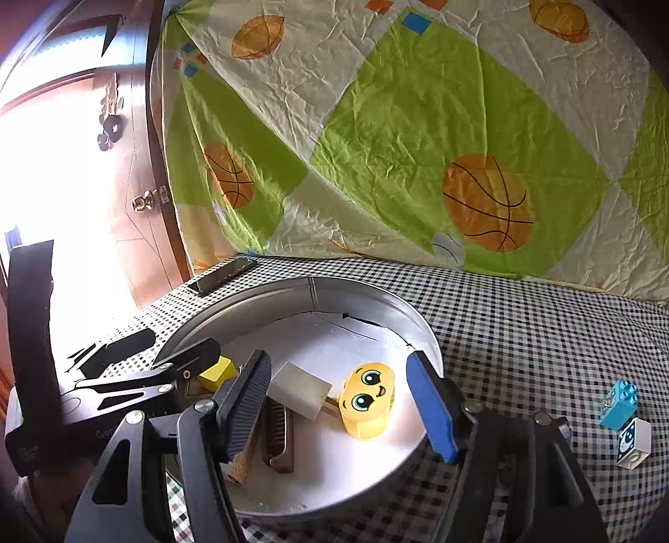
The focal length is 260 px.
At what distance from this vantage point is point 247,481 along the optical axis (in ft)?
0.498

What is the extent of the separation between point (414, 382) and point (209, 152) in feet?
1.997

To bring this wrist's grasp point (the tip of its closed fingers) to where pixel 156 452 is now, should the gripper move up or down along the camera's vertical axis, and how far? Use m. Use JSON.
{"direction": "down", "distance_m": 0.019}

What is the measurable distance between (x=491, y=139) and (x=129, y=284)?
1547 millimetres

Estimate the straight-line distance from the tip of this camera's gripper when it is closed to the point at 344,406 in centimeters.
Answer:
7.7

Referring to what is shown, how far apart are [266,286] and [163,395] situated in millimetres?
240

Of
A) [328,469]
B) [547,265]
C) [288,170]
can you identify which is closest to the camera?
[328,469]

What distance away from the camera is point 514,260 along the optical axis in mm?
363

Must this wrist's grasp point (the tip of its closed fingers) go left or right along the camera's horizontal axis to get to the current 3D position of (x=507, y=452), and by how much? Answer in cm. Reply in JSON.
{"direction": "right", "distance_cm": 5.4}

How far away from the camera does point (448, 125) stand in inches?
11.64

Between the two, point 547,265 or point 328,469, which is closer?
point 328,469

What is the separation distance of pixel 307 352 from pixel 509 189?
371 millimetres

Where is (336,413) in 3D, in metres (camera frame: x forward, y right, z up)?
(0.209, -0.001, -0.112)

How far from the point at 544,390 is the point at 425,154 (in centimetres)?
35.4

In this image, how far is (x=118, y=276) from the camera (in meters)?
1.079

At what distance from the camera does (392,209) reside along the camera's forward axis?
0.418 metres

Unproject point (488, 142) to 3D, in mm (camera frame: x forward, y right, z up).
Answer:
(282, 220, 212)

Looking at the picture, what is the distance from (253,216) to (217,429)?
0.522 metres

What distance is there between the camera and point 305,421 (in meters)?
0.206

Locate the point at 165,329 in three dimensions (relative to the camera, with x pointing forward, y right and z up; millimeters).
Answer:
(361, -292, -71)

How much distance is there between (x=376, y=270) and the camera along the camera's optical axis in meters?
0.464

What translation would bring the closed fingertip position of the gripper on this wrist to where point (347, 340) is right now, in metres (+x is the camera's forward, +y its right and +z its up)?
(0.168, 0.011, -0.025)

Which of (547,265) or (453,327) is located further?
(547,265)

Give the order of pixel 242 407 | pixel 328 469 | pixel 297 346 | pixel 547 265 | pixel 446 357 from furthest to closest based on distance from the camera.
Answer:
pixel 547 265
pixel 297 346
pixel 446 357
pixel 328 469
pixel 242 407

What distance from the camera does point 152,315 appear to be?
0.407 meters

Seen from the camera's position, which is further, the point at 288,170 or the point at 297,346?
the point at 288,170

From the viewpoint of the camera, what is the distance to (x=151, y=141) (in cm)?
50.9
